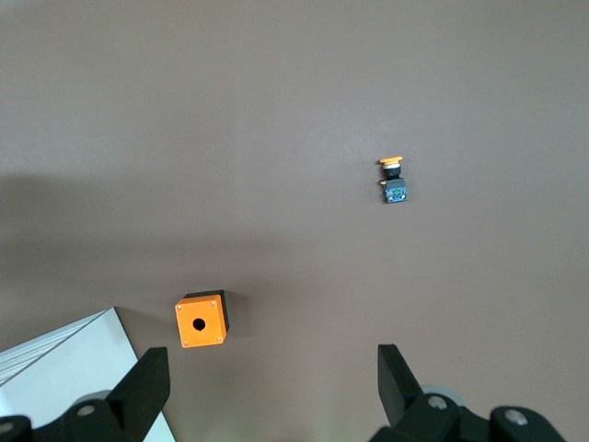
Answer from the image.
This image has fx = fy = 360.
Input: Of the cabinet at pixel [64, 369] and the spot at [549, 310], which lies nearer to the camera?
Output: the cabinet at pixel [64, 369]
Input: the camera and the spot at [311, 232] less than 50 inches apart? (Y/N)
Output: Y
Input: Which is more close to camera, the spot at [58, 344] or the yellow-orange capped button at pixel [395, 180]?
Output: the spot at [58, 344]
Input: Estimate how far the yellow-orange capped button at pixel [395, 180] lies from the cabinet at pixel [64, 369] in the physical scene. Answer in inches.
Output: around 22.6 inches
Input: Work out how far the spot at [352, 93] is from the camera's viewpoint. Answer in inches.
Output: around 24.3 inches
